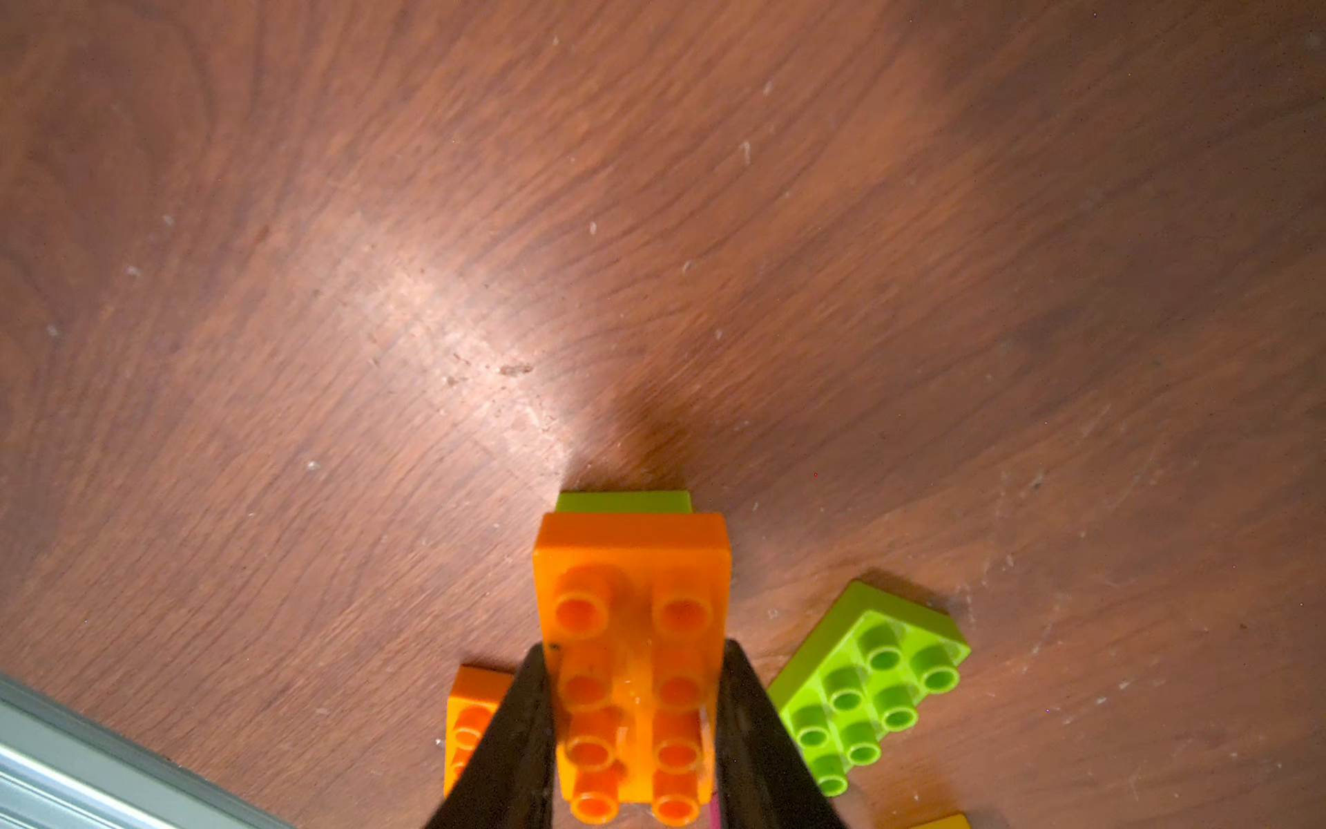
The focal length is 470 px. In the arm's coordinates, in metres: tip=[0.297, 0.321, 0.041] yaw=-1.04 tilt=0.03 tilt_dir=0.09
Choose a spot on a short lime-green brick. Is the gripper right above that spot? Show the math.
Short lime-green brick: pixel (622, 499)
Going straight down, the gripper lands at: (645, 672)
Gap right in the image: about -0.006 m
Gap up in the image: about 0.022 m
Image right, in the arm's axes = (cos(yaw), sin(yaw)) = (cos(-1.04), sin(-1.04)) = (0.506, -0.862)
Image up, in the arm's axes = (-sin(yaw), cos(yaw)) = (0.862, 0.506)
Move = gap right * image right + gap up * image up = -0.006 * (0.506, -0.862) + 0.022 * (0.862, 0.506) = (0.016, 0.016) m
Target = tip + move = (0.297, 0.321) + (0.016, 0.016) = (0.313, 0.337) m
Length of the move = sqrt(0.016^2 + 0.016^2) = 0.023 m
Lined up (within 0.02 m)? 0.023 >= 0.02, so no
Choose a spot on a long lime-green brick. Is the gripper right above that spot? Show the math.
Long lime-green brick: pixel (871, 683)
Going straight down, the gripper lands at: (645, 672)
Gap right in the image: about 0.060 m
Gap up in the image: about -0.027 m
Image right, in the arm's axes = (cos(yaw), sin(yaw)) = (cos(-1.04), sin(-1.04)) = (0.506, -0.862)
Image up, in the arm's axes = (-sin(yaw), cos(yaw)) = (0.862, 0.506)
Move = gap right * image right + gap up * image up = 0.060 * (0.506, -0.862) + (-0.027) * (0.862, 0.506) = (0.007, -0.065) m
Target = tip + move = (0.297, 0.321) + (0.007, -0.065) = (0.304, 0.256) m
Length of the move = sqrt(0.007^2 + (-0.065)^2) = 0.065 m
Lined up (within 0.02 m)? 0.065 >= 0.02, so no
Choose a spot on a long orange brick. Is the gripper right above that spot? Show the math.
Long orange brick: pixel (631, 566)
Going straight down, the gripper lands at: (645, 672)
Gap right in the image: about -0.003 m
Gap up in the image: about 0.031 m
Image right, in the arm's axes = (cos(yaw), sin(yaw)) = (cos(-1.04), sin(-1.04)) = (0.506, -0.862)
Image up, in the arm's axes = (-sin(yaw), cos(yaw)) = (0.862, 0.506)
Move = gap right * image right + gap up * image up = -0.003 * (0.506, -0.862) + 0.031 * (0.862, 0.506) = (0.025, 0.018) m
Target = tip + move = (0.297, 0.321) + (0.025, 0.018) = (0.322, 0.339) m
Length of the move = sqrt(0.025^2 + 0.018^2) = 0.031 m
Lined up (within 0.02 m)? 0.031 >= 0.02, so no
